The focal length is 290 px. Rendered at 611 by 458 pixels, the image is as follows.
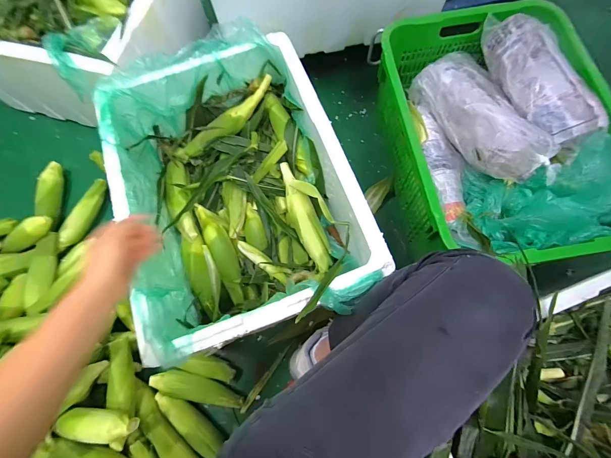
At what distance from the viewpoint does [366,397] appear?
0.33 m

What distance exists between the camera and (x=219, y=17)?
681 mm

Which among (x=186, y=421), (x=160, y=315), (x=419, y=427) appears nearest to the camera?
(x=419, y=427)

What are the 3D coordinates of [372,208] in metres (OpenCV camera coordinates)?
(0.200, -0.062, 0.869)

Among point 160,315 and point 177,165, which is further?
point 177,165

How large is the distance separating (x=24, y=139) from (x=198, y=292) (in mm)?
925

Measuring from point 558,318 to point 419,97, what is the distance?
0.52 metres

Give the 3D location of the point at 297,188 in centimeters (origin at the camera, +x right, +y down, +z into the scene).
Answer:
(-1.9, -9.7, 69.8)

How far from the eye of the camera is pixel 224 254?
2.368 ft

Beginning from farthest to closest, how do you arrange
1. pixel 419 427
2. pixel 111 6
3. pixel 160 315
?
pixel 111 6 → pixel 160 315 → pixel 419 427

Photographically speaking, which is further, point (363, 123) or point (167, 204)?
point (363, 123)

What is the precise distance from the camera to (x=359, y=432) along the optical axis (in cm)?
32.4

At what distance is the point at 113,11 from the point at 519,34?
98.6 cm

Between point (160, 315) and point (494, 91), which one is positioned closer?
point (160, 315)

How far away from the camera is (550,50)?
24.20 inches

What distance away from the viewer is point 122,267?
43.5 centimetres

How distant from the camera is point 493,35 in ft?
2.22

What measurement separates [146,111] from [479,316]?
0.78 m

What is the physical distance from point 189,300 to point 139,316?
0.521 feet

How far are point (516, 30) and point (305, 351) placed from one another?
864 millimetres

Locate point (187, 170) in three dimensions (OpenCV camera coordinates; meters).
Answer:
(-0.336, -0.167, 0.831)

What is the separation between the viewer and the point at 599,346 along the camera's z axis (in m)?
0.47

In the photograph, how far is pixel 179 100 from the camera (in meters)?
0.71
